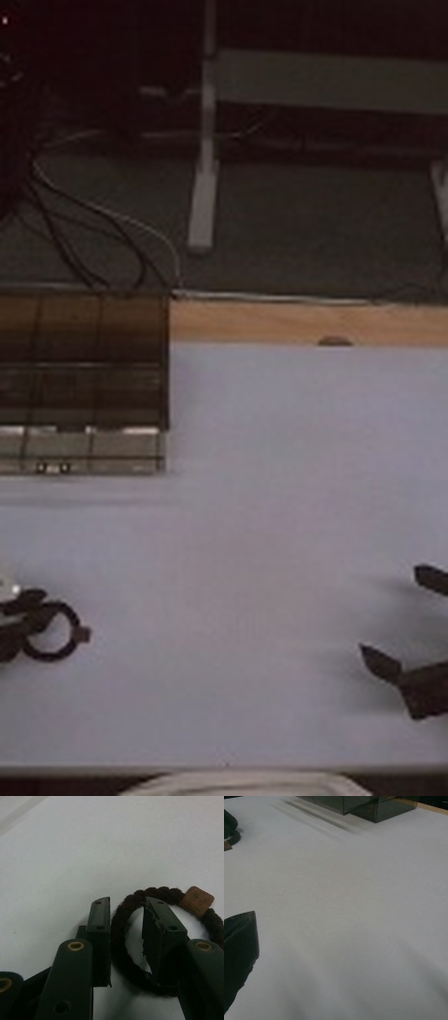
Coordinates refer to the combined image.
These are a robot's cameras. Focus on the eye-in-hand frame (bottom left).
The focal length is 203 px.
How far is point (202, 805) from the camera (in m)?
0.154
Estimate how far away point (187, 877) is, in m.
0.127
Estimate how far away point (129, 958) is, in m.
0.103
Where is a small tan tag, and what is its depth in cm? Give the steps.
Pixel: (196, 900)
Edge pixels: (185, 894), (208, 908)
Span in the image = sqrt((208 - 185)^2 + (908 - 894)^2) = 27 px
Real span ≈ 1.4 cm
Depth = focal length * real span / span in the image = 203 * 1.4 / 27 = 10.5 cm
